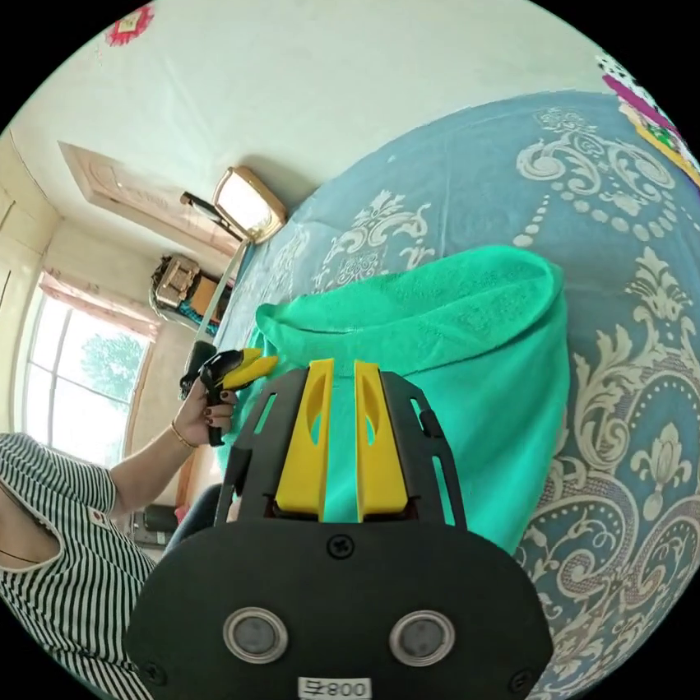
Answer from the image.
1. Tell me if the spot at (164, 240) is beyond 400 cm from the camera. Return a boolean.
False
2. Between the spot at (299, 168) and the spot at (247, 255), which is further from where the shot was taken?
spot at (247, 255)
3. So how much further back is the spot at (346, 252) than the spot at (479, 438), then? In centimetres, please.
31
